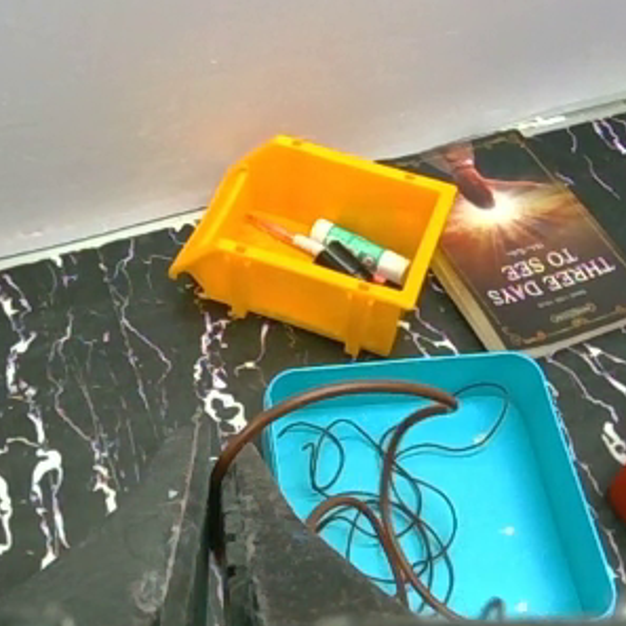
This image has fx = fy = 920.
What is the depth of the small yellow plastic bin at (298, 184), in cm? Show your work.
Real size ≈ 13.4 cm
Opposite edges: (283, 321), (338, 153)
Apparent size = √((338 − 283)² + (321 − 153)²) = 177 px
Distance = focal length × real size / apparent size = 920 × 13.4 / 177 = 69.6 cm
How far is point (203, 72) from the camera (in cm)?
67.0
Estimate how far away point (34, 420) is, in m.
0.639
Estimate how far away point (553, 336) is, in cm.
66.3
